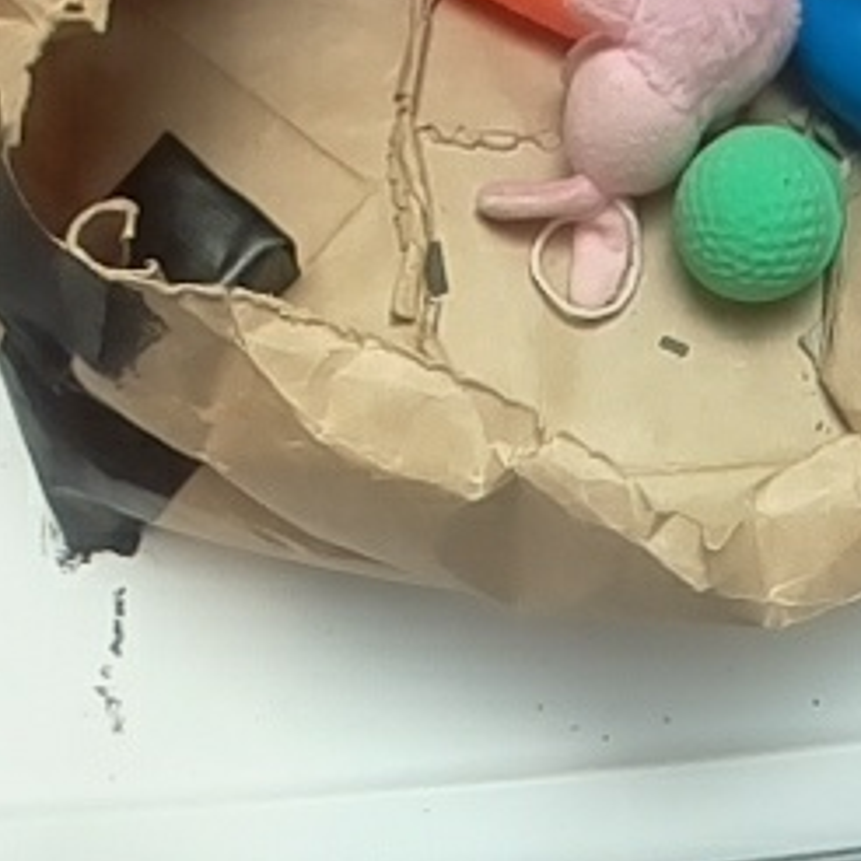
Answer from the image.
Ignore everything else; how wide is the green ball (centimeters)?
3.9
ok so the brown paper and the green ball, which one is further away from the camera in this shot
brown paper
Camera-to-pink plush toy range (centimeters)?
26.4
